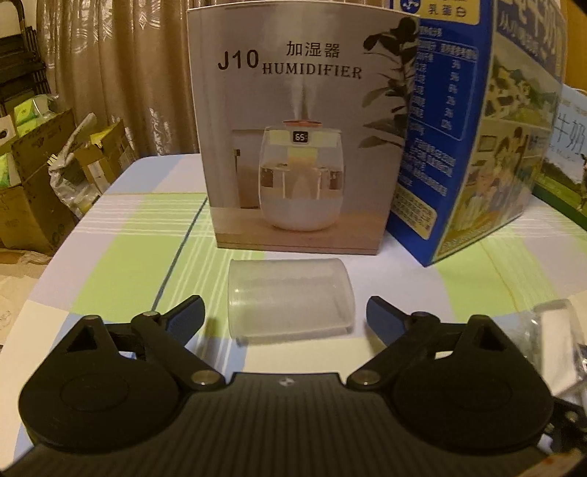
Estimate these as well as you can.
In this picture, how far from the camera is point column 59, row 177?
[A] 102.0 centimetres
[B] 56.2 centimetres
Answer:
B
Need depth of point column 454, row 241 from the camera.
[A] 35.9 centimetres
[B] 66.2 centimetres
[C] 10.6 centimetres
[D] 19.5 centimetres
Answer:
D
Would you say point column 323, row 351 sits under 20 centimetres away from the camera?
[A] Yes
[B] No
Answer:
A
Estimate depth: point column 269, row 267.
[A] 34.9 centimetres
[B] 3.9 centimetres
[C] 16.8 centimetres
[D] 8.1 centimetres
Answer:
C
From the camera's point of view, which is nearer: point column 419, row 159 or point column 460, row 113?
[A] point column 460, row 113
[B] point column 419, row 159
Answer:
A
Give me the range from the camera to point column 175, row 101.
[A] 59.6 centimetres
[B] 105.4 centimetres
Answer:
B
